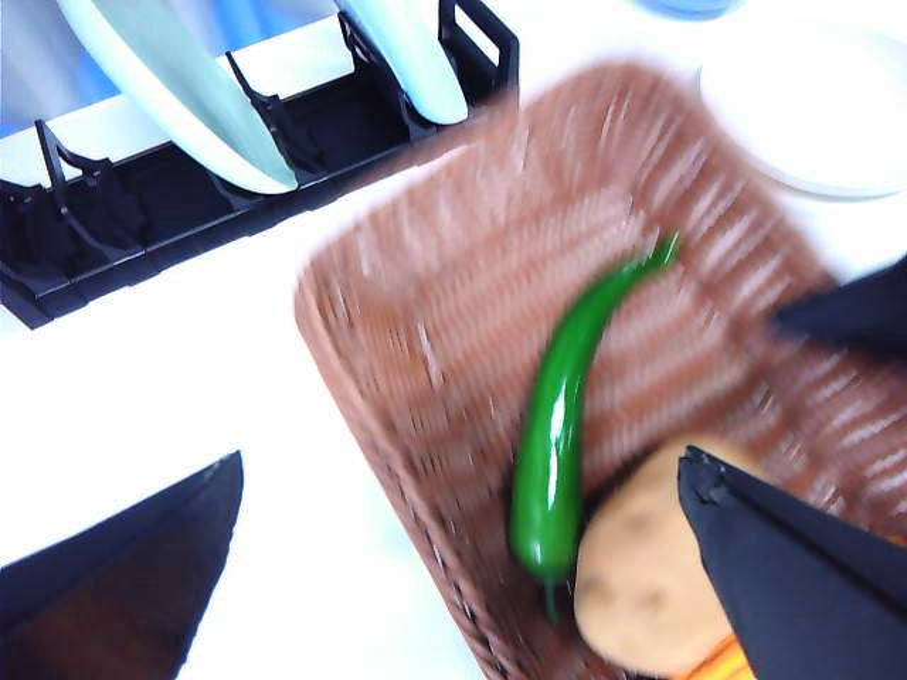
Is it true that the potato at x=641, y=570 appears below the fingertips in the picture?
Yes.
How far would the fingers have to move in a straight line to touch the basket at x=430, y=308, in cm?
Measured from the fingertips, the basket at x=430, y=308 is 24.2 centimetres away.
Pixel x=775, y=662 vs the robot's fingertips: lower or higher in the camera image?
In the camera image, pixel x=775, y=662 appears lower than the robot's fingertips.
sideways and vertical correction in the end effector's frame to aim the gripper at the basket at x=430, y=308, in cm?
To line the gripper up with the basket at x=430, y=308 in its own frame, it should move 2.0 centimetres left and 4.0 centimetres down.
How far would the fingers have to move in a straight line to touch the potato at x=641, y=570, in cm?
Measured from the fingertips, the potato at x=641, y=570 is 5.4 centimetres away.
